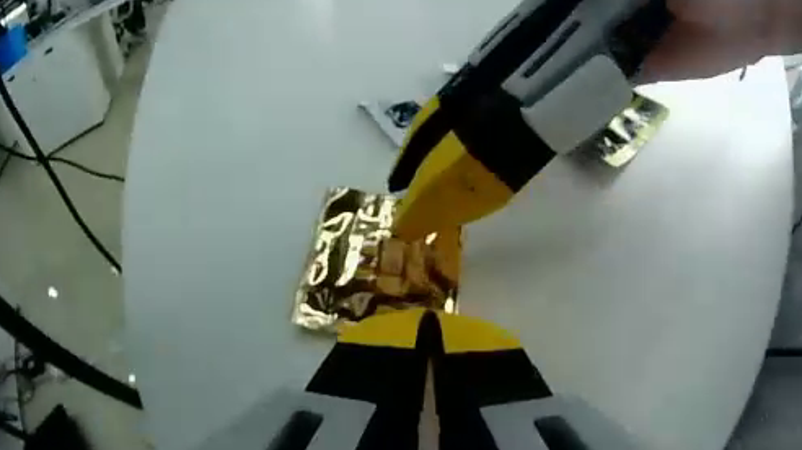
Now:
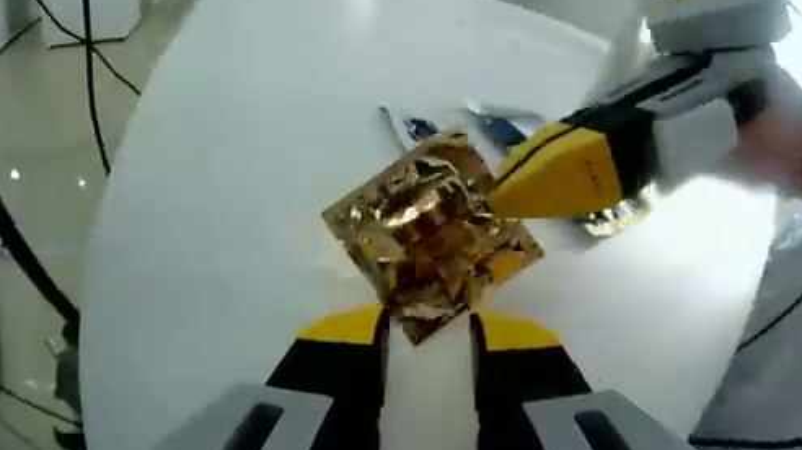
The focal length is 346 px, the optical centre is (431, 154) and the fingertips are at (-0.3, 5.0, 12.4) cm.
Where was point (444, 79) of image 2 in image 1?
[416, 47]
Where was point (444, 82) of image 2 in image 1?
[417, 50]
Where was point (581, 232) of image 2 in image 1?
[599, 167]
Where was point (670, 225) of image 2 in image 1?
[689, 120]
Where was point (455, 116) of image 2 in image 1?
[437, 84]
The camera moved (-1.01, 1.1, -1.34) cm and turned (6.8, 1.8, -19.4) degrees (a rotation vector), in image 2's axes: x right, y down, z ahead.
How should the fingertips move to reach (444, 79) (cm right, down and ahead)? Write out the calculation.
In image 1: (416, 47)
Lens distortion: too large to triangulate
Depth ≈ 34.0 cm
Right of the camera ≈ 1.2 cm
Down from the camera ≈ -7.5 cm
From the fingertips = (right, down, depth) - fingertips = (1.2, -7.5, 34.0) - (-0.3, 5.0, 12.4) = (1.5, -12.5, 21.6) cm
Would closing now pinch that exact spot? no
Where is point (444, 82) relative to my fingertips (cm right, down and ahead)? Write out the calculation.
In image 1: (417, 50)
Lens distortion: too large to triangulate
Depth ≈ 33.1 cm
Right of the camera = (x - centre x) · depth / focal length = (444 - 431) · 33.1 / 346 = 1.2 cm
Down from the camera = (y - centre y) · depth / focal length = (82 - 154) · 33.1 / 346 = -6.9 cm
From the fingertips = (right, down, depth) - fingertips = (1.2, -6.9, 33.1) - (-0.3, 5.0, 12.4) = (1.5, -11.9, 20.7) cm
Would closing now pinch that exact spot? no
